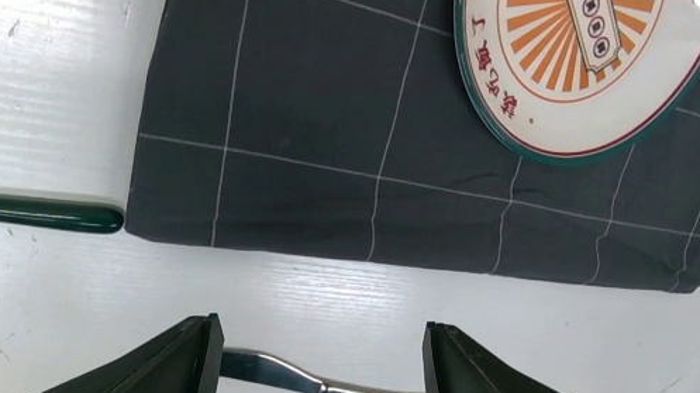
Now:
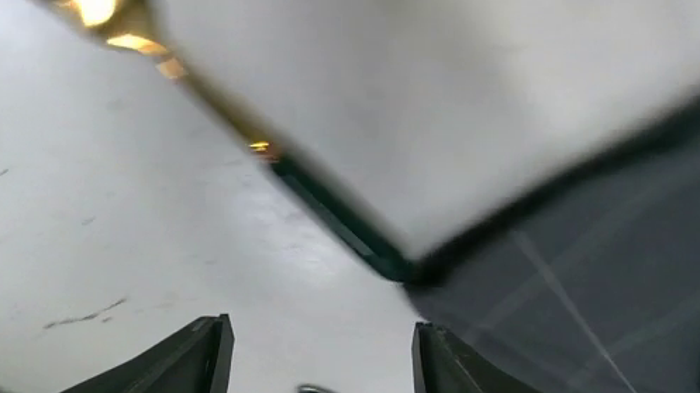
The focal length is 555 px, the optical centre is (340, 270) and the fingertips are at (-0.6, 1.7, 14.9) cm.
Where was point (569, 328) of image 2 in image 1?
[315, 176]
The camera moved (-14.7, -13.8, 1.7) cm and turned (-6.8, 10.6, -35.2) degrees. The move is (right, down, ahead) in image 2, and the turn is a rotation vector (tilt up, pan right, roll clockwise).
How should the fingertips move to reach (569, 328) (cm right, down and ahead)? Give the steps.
Same point in image 1: (315, 176)
Lens distortion: small
Corrected for the turn = (315, 176) rotated by (6.8, -10.6, 35.2) degrees = (297, 80)
Disparity in x = 297 − 569 = -272 px
Pixels from centre = 297 − 340 = -43 px
Depth = (focal length × move right − pixels from centre × move ahead) / disparity = (555 × (-14.7) − (-43) × 1.7) / (-272) = (-8158.5 − (-73.1)) / (-272) = -8085.4 / (-272) = 29.7 cm
Right of the camera = (x − centre x) × depth / focal length = (569 − 340) × 29.7 / 555 = 12.3 cm
Down from the camera = (y − centre y) × depth / focal length = (328 − 270) × 29.7 / 555 = 3.1 cm
From the fingertips = (right, down, depth) − fingertips = (12.3, 3.1, 29.7) − (-0.6, 1.7, 14.9) = (12.9, 1.4, 14.8) cm
Between the fingers? no
